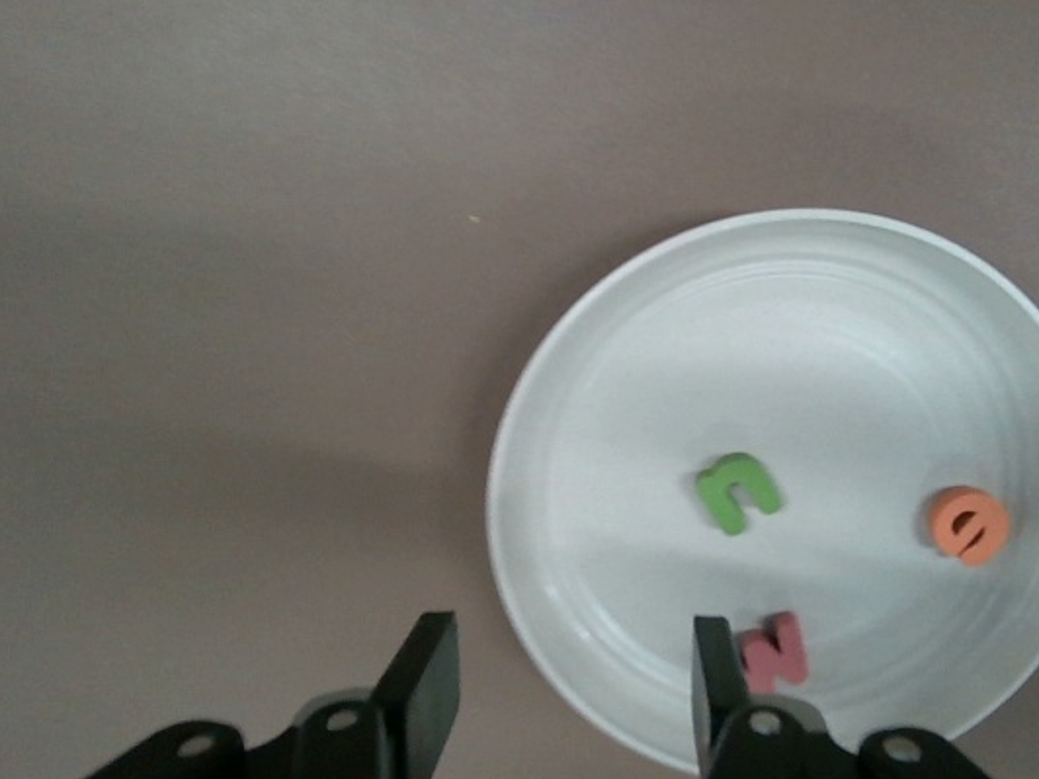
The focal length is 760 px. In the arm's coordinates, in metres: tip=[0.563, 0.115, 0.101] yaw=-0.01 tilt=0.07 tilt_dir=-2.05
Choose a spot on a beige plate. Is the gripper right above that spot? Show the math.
Beige plate: pixel (780, 342)
Where the gripper would land: (602, 502)
Offset right in the picture ≈ 0.060 m
Offset up in the picture ≈ 0.056 m
Picture right, in the arm's axes = (cos(yaw), sin(yaw)) = (cos(-0.01), sin(-0.01)) = (1.000, -0.010)
Picture up, in the arm's axes = (-sin(yaw), cos(yaw)) = (0.010, 1.000)
Move = offset right · picture right + offset up · picture up = 0.060 · (1.000, -0.010) + 0.056 · (0.010, 1.000) = (0.061, 0.055) m
Goal = tip + move = (0.563, 0.115) + (0.061, 0.055) = (0.624, 0.170) m
Length of the move = √(0.061² + 0.055²) = 0.082 m
Lined up (within 0.02 m)? 0.082 ≥ 0.02, so no
